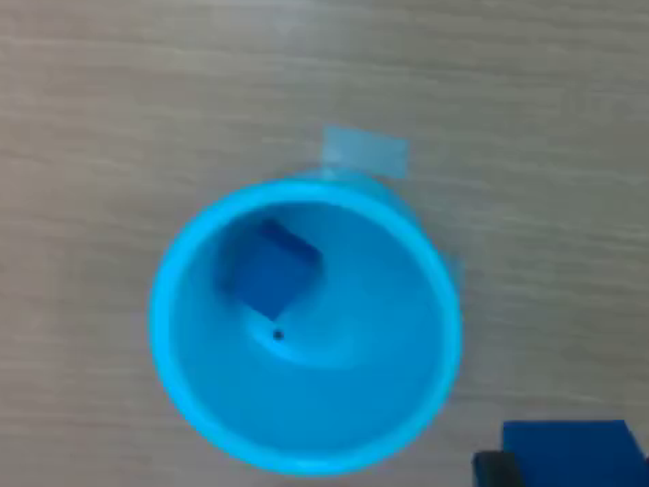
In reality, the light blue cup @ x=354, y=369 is 4.0 inches wide.
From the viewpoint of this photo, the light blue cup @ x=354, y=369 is 13.1 inches away.
